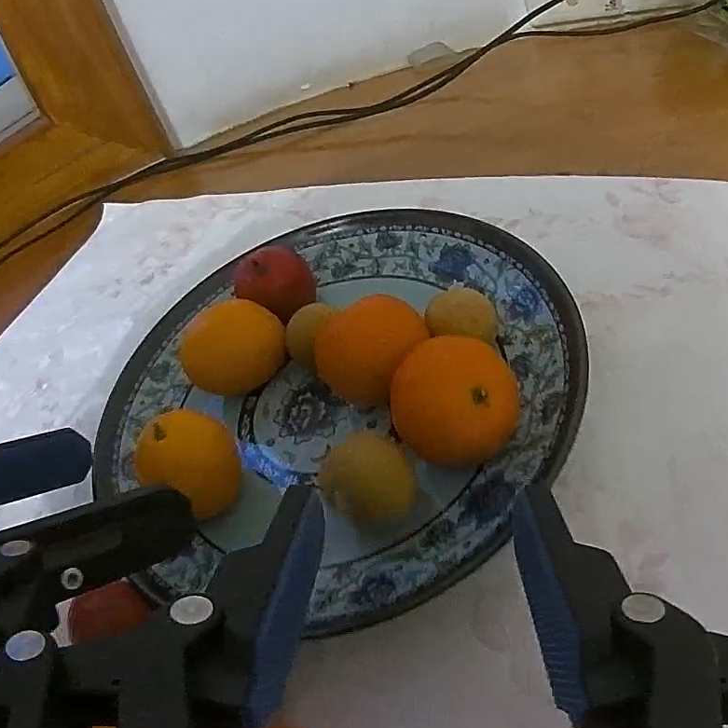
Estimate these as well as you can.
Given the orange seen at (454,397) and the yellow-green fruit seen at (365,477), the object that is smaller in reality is the yellow-green fruit.
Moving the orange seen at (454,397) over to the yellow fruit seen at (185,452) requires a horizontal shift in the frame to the left.
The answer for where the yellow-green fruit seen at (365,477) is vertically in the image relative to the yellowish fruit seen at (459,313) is down.
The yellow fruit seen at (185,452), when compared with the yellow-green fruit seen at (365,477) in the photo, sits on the left.
